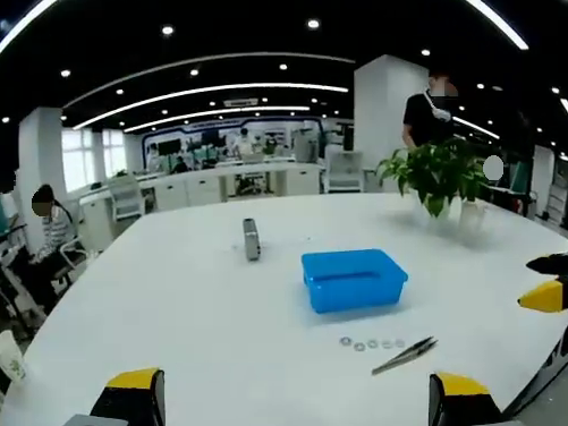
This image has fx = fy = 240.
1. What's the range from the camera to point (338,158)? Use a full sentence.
Relative to the camera, point (338,158) sits at a depth of 121.5 in.
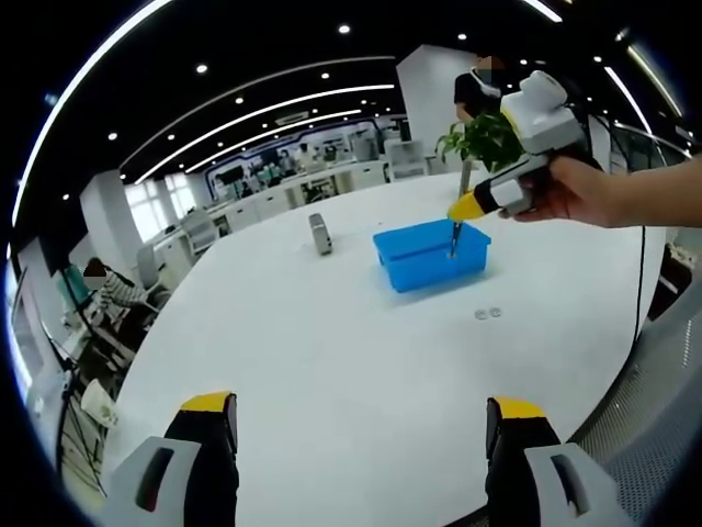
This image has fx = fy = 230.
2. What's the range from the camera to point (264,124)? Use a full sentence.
Relative to the camera, point (264,124) sits at a depth of 164.7 in.
